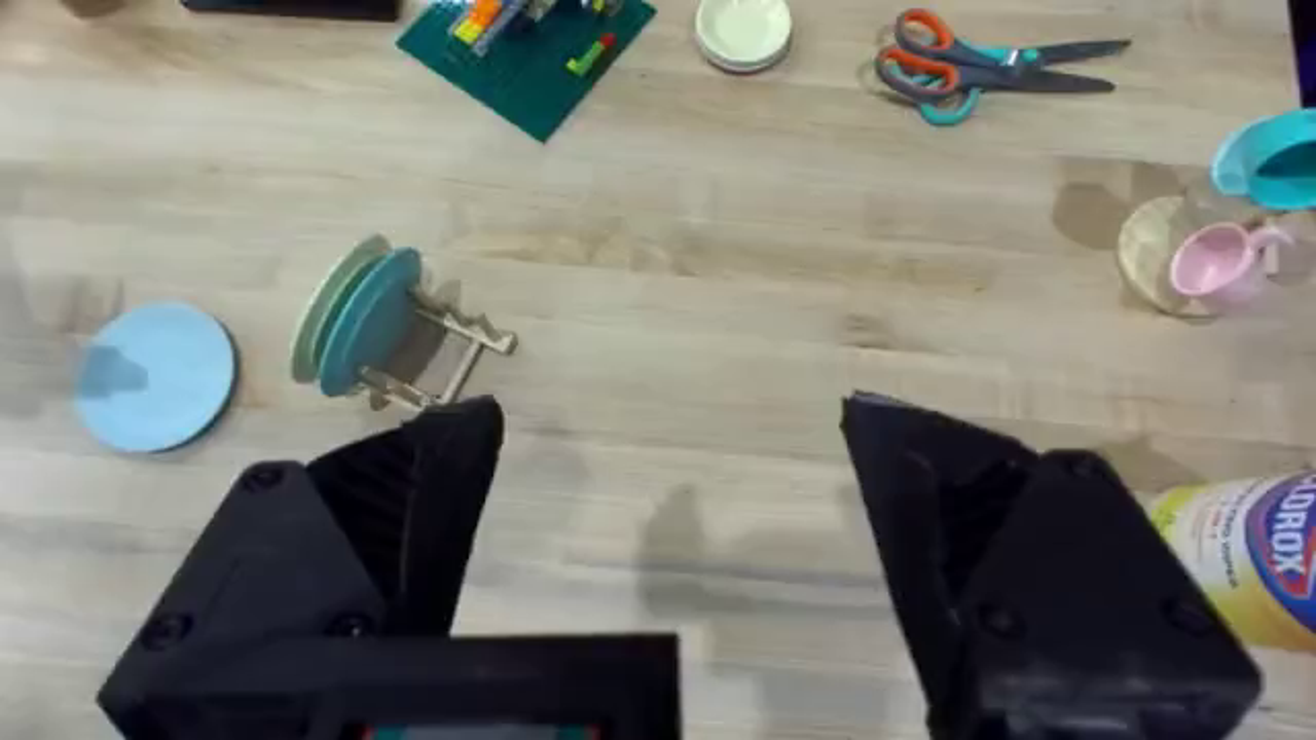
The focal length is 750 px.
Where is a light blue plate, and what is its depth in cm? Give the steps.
Pixel: (157, 373)
Opposite edges: (79, 377), (235, 377)
Span in the image = 235 - 79 = 156 px
Real span ≈ 11.9 cm
Depth = focal length * real span / span in the image = 750 * 11.9 / 156 = 57.2 cm
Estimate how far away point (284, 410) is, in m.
0.564
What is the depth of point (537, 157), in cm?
61.9
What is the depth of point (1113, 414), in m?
0.568
